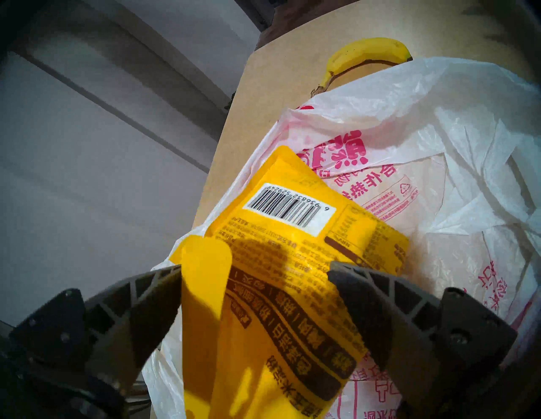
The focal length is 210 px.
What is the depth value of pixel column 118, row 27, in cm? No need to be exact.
117 centimetres

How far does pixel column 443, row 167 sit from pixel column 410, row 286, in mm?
155 millimetres

